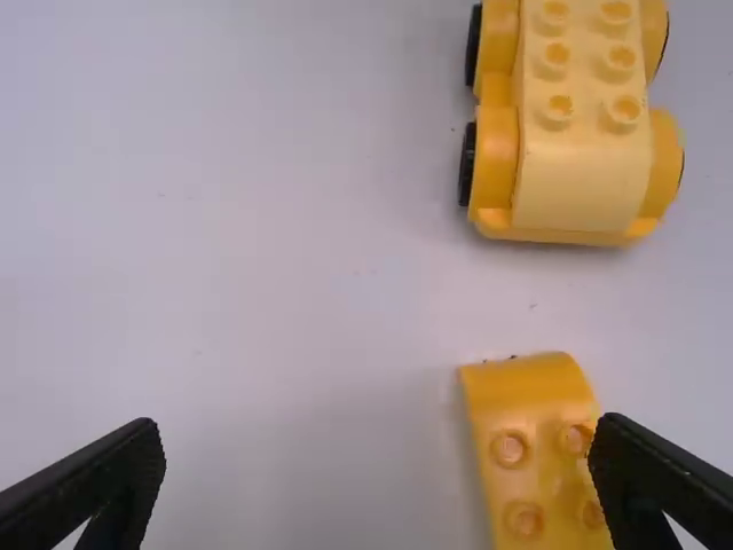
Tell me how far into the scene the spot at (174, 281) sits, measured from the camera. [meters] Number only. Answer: 0.156
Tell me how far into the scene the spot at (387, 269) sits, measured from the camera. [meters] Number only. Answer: 0.150
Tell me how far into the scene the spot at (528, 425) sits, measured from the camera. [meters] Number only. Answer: 0.111
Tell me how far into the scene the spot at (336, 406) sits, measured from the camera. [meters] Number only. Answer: 0.139
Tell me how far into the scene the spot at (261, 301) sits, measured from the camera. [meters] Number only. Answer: 0.151
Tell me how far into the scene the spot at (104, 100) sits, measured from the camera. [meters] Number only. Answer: 0.181
